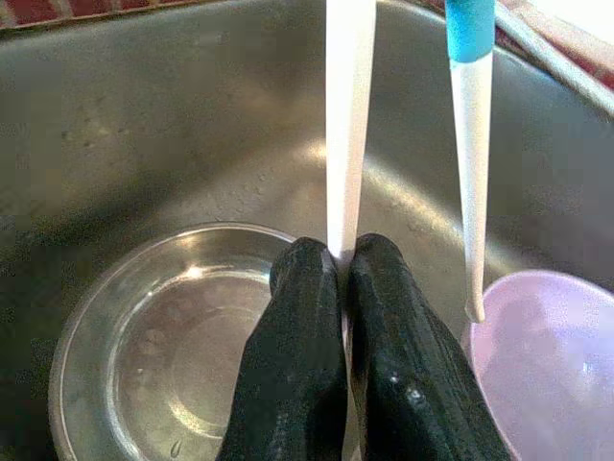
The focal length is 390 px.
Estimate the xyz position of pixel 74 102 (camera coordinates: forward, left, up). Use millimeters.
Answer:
(171, 105, 55)

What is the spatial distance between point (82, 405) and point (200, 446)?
0.07 metres

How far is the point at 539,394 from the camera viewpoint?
224 mm

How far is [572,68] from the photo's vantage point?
0.23 m

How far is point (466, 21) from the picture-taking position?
2.97 inches

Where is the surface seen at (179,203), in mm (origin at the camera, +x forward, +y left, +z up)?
(261, 87, 15)

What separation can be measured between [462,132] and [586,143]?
201mm

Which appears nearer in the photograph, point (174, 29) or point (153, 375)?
point (174, 29)

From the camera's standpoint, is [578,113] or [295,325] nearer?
[295,325]

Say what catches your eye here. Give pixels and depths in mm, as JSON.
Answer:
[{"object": "white chopstick", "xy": [346, 115], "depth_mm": 72}]

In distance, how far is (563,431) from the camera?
21.3 centimetres

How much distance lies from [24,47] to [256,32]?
129 mm

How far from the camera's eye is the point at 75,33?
158 millimetres

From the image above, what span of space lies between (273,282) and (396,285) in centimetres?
2.7

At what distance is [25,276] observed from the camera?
212 mm

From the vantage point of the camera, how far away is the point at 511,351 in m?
0.23

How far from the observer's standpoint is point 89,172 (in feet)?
0.66

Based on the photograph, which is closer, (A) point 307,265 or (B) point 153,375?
(A) point 307,265
